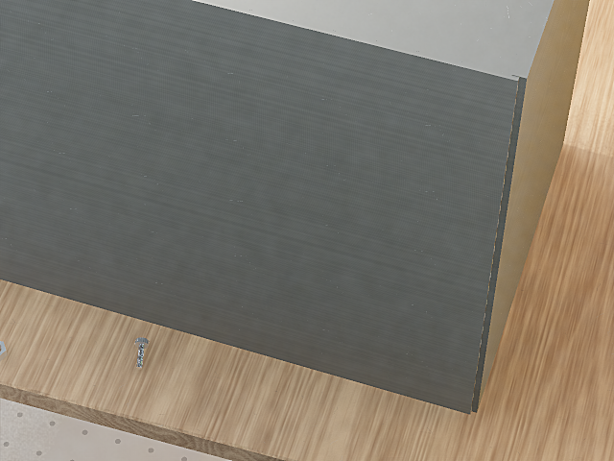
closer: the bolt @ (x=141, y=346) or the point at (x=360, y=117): the point at (x=360, y=117)
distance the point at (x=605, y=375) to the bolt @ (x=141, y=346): 0.40 m
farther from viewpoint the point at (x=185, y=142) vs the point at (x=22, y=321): the point at (x=22, y=321)
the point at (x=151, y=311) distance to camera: 1.50 m
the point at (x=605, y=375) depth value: 1.48 m
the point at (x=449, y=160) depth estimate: 1.20 m
